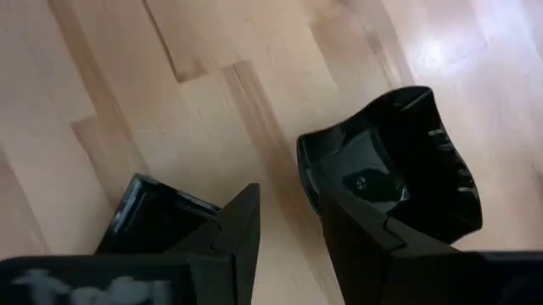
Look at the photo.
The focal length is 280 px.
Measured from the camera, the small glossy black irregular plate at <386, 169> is 15.9 centimeters away.
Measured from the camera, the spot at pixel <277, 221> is 15.9 centimeters away.
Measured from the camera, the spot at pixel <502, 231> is 19.5 centimeters away.
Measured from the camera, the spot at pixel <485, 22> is 20.6 centimeters away.
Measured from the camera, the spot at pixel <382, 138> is 15.7 centimeters away.
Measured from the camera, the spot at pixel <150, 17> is 15.1 centimeters away.
